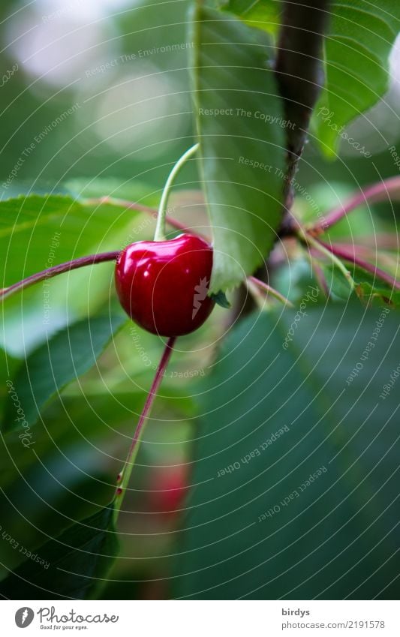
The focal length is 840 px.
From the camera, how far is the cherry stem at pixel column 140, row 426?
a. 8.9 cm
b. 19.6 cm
b
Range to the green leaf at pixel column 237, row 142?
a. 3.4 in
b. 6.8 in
b
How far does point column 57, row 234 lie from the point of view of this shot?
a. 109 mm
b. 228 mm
b
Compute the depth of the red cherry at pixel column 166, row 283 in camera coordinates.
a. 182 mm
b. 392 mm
a
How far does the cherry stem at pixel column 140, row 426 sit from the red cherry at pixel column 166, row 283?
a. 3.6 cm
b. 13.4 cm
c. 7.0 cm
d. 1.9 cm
a
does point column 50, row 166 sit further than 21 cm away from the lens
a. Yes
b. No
a
